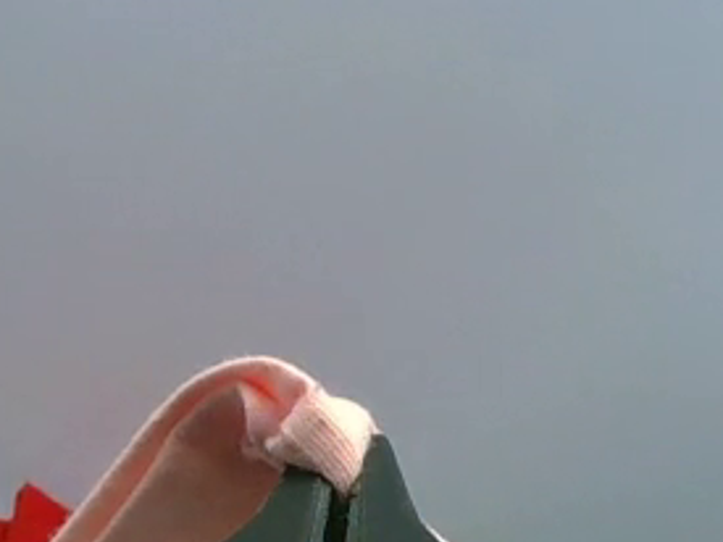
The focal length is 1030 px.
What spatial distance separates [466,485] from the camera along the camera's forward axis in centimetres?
104.1

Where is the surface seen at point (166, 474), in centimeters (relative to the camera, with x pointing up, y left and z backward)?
(-3.1, 2.9, -15.3)

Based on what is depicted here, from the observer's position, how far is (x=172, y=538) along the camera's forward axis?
15.4 centimetres

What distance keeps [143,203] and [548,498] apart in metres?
0.527

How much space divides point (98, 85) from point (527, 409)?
50.8 centimetres

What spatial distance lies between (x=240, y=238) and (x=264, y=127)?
9.8 cm

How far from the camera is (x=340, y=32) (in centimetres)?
81.4

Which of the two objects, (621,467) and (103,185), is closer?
(103,185)

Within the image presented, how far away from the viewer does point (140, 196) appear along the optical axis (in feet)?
2.757

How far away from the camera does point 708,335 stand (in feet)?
3.343

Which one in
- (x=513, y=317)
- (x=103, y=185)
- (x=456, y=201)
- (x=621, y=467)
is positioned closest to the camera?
(x=103, y=185)

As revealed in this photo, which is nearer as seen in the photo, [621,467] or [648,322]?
[648,322]

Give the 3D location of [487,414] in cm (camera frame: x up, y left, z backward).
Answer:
(-14.2, -12.5, -100.6)

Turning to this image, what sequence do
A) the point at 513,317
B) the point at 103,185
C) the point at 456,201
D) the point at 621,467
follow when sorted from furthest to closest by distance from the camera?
the point at 621,467
the point at 513,317
the point at 456,201
the point at 103,185

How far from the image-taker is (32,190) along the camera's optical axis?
0.821 metres

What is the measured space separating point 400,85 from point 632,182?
23.8 cm

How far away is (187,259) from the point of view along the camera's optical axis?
0.872m

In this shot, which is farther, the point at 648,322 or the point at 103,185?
the point at 648,322

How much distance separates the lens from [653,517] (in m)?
1.113

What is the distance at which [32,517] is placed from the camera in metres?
0.860

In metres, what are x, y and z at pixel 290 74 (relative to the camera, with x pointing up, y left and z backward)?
(0.153, 0.055, -0.821)

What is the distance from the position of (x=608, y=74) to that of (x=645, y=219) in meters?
0.148

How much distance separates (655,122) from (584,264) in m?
0.144
